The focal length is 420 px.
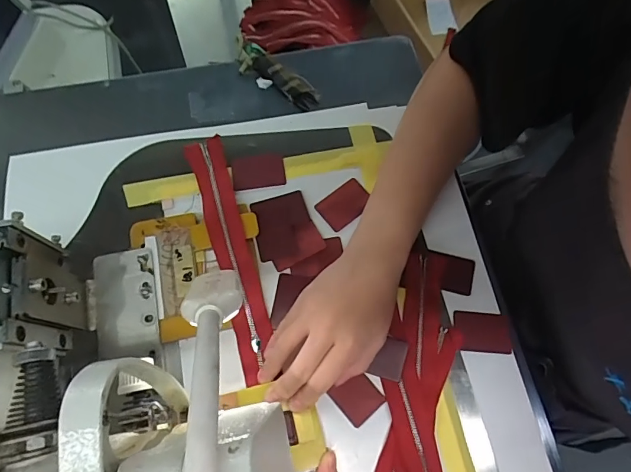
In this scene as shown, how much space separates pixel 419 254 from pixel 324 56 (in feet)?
0.818

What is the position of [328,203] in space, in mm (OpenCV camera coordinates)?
(13, -31, 415)

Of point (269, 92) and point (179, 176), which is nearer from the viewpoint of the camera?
point (179, 176)

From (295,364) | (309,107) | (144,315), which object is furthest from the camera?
(309,107)

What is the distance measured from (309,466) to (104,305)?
219 mm

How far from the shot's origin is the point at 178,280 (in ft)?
1.255

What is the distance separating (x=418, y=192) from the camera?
1.205 ft

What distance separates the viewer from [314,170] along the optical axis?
429 millimetres

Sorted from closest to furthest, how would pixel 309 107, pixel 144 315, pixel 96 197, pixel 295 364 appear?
1. pixel 295 364
2. pixel 144 315
3. pixel 96 197
4. pixel 309 107

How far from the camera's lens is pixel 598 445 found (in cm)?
49.7

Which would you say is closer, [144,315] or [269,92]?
[144,315]

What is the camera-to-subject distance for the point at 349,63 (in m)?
0.498

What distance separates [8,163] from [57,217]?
0.089 metres

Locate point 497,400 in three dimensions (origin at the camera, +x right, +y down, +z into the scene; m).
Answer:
(0.158, 0.144, 0.370)

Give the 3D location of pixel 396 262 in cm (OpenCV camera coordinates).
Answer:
(6.8, 2.2, 35.3)

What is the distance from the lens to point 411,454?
34.5cm

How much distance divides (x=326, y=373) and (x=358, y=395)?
0.172ft

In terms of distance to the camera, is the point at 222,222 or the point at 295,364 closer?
the point at 295,364

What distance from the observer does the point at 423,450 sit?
0.346m

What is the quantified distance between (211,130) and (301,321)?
22.4 centimetres

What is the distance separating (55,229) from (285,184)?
22.0 cm

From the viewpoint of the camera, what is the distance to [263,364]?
355mm

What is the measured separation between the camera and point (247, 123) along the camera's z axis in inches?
17.53
